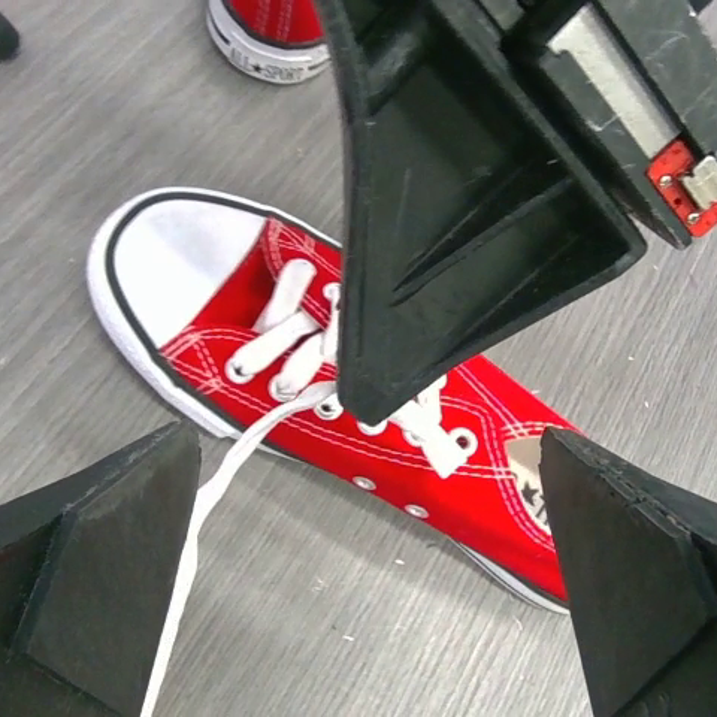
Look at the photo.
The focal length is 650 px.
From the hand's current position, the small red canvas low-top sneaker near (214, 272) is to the left.
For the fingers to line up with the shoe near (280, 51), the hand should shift 0.041 m left.
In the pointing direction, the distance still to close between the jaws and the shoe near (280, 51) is 0.215 m.
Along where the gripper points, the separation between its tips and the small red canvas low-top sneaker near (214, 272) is 0.091 m.
